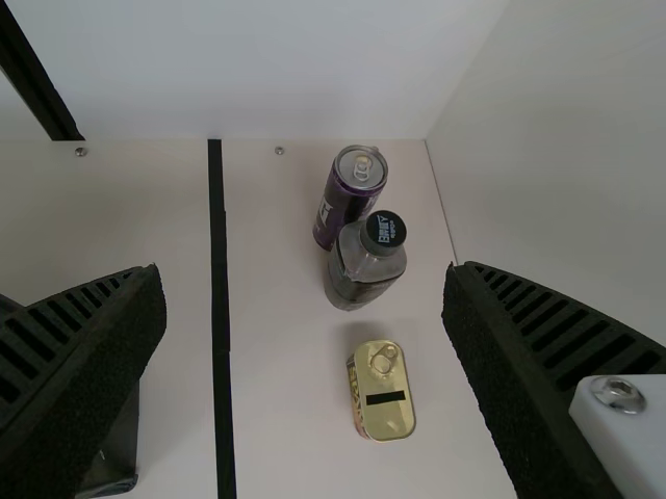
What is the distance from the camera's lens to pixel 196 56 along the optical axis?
1.448ft

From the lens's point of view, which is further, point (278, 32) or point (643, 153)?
point (278, 32)

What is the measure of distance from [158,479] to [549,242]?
1.472 feet

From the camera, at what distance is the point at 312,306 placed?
49.8 centimetres

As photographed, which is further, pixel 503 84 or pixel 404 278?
pixel 404 278

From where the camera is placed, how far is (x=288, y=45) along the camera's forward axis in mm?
445

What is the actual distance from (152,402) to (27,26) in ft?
1.275

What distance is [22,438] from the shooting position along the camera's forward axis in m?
0.062

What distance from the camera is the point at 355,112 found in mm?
559

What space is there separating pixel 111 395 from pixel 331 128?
0.539 metres

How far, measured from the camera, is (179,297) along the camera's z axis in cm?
47.3

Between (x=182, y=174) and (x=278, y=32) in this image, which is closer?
(x=278, y=32)

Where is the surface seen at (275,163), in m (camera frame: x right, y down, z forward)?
(-0.081, -0.119, 0.570)

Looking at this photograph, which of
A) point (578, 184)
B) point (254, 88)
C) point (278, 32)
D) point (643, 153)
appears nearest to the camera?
point (643, 153)

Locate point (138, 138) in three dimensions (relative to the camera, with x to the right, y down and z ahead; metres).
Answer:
(-0.262, -0.148, 0.546)

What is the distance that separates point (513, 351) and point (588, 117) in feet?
1.152

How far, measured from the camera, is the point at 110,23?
394mm

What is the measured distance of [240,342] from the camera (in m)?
0.466

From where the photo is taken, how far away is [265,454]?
0.424 metres

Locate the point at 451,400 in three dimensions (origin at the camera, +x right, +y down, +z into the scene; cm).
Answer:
(13.9, 18.0, 48.2)

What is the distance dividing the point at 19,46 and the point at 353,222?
377mm

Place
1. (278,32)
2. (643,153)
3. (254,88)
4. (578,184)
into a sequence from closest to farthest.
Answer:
(643,153), (578,184), (278,32), (254,88)

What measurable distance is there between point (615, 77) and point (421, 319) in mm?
320
